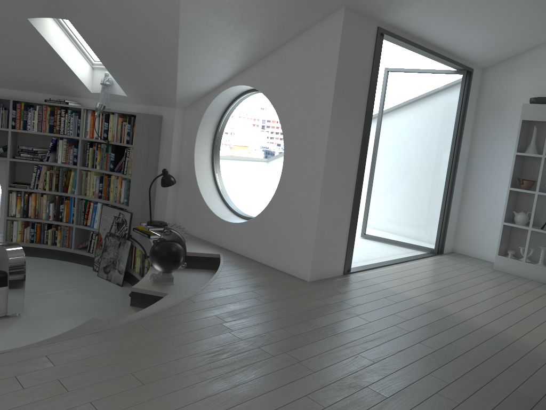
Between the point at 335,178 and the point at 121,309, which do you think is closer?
the point at 335,178

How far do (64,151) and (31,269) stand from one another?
1.55m

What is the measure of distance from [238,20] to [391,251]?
3501mm

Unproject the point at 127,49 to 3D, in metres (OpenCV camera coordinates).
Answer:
(-1.50, -1.45, 4.87)

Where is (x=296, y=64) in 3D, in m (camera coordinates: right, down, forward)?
(0.22, -1.18, 4.45)

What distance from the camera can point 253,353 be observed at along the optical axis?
2.81 metres

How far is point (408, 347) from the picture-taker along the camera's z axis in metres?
3.16

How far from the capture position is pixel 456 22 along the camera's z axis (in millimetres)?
4715

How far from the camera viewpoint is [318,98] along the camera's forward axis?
14.0 feet

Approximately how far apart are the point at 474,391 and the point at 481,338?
890mm

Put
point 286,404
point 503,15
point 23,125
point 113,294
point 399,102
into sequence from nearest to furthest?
point 286,404
point 503,15
point 113,294
point 23,125
point 399,102

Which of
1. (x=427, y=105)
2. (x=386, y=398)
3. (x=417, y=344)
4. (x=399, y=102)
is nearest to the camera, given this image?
(x=386, y=398)

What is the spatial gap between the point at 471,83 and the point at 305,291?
12.1 feet

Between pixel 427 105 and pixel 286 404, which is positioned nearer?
pixel 286 404

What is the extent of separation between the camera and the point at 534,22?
5.03 metres

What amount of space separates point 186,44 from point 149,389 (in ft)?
9.78

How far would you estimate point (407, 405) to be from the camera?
2440 mm

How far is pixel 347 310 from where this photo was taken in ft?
12.2

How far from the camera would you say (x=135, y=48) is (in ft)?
15.5

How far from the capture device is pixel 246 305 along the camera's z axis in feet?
11.7

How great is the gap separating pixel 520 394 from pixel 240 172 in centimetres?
2178

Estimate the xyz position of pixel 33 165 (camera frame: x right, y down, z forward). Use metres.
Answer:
(-3.27, -0.35, 6.45)

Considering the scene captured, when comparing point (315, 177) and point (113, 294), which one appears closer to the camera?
point (315, 177)
